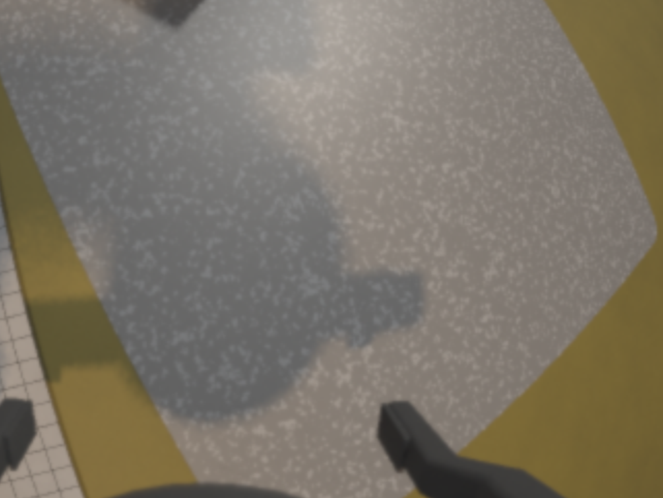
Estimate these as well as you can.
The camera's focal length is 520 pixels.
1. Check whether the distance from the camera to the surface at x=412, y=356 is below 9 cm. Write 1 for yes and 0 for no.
0
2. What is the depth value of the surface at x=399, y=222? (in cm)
Looks like 20.1 cm.
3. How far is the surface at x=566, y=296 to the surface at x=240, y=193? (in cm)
My estimate is 16.3 cm.
